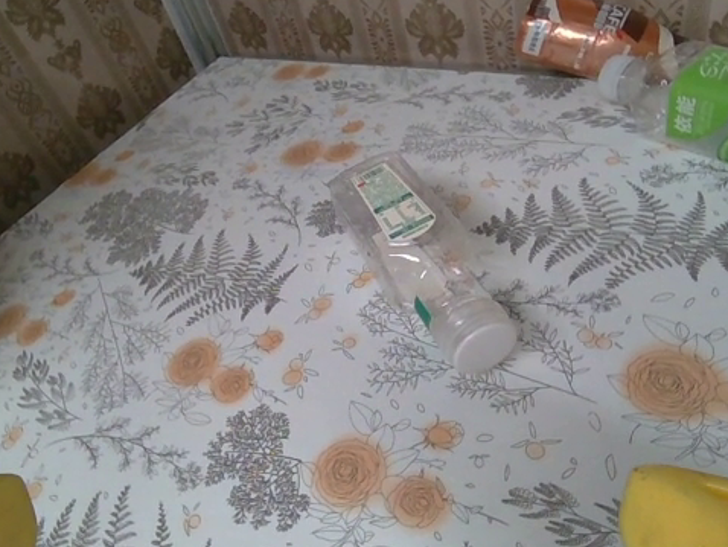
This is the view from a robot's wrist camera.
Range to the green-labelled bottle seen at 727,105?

36 cm.

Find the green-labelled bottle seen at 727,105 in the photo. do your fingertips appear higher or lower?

Lower.

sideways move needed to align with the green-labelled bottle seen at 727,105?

Right by 25 cm.

